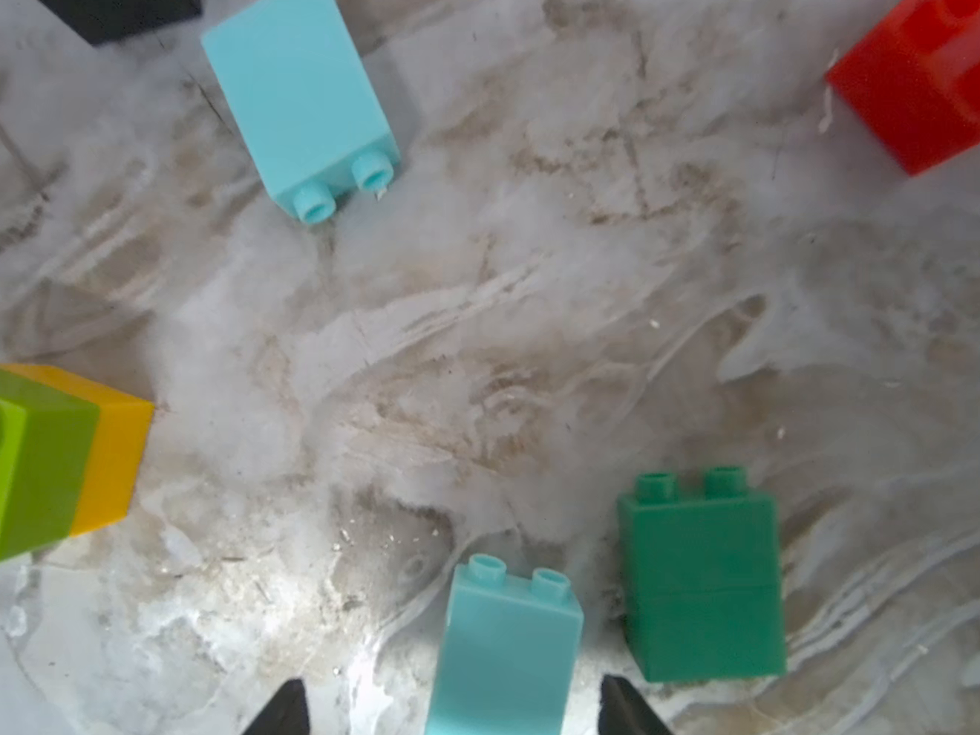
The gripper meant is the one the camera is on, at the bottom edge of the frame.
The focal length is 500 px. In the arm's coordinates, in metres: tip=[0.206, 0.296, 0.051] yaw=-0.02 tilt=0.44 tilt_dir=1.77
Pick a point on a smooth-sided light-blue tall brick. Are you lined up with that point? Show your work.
Smooth-sided light-blue tall brick: pixel (499, 666)
Where the gripper would land: (469, 651)
Gap right in the picture: about 0.007 m
Gap up in the picture: about -0.003 m
Picture right, in the arm's axes = (cos(yaw), sin(yaw)) = (cos(-0.02), sin(-0.02)) = (1.000, -0.020)
Picture up, in the arm's axes = (-sin(yaw), cos(yaw)) = (0.020, 1.000)
Move = gap right * picture right + gap up * picture up = 0.007 * (1.000, -0.020) + (-0.003) * (0.020, 1.000) = (0.007, -0.003) m
Target = tip + move = (0.206, 0.296) + (0.007, -0.003) = (0.213, 0.293) m
Distance to move = sqrt(0.007^2 + (-0.003)^2) = 0.008 m
Lined up (within 0.02 m)? 0.008 < 0.02, so yes
